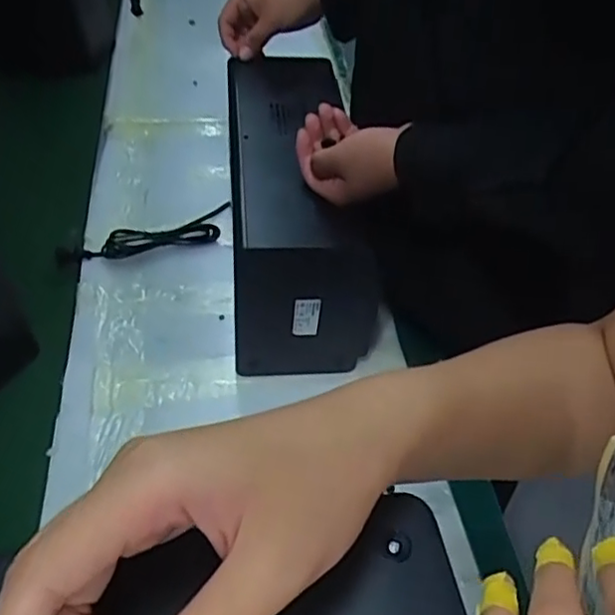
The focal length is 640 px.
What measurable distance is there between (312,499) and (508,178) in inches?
13.12

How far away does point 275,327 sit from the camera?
0.65 meters

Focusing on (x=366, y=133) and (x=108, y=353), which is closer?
(x=366, y=133)

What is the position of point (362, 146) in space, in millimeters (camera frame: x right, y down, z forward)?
(48, -139, 551)

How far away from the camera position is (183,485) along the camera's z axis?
0.18m

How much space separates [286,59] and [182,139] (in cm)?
25.5

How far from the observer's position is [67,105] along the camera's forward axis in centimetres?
111.4

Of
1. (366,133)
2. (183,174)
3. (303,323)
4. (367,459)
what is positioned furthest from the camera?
(183,174)

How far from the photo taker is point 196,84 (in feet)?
3.62

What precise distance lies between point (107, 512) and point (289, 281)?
43.5 cm

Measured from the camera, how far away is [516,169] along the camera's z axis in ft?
1.46

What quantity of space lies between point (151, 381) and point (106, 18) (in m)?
0.85

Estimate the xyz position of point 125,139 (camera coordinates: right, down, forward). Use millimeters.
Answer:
(-281, -260, 990)

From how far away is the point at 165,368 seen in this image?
70.4 centimetres

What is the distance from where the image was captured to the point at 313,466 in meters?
0.20

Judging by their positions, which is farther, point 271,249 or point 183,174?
point 183,174

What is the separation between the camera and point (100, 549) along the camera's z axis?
170 mm

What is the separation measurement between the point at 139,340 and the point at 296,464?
56.4cm

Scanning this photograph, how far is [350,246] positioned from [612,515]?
366mm

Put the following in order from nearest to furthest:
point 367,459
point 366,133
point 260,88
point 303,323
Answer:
point 367,459
point 366,133
point 303,323
point 260,88

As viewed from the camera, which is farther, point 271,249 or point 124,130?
point 124,130

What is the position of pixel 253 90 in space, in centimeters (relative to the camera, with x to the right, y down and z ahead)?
(-6.2, -24.8, 73.0)

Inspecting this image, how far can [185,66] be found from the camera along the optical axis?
113.3cm
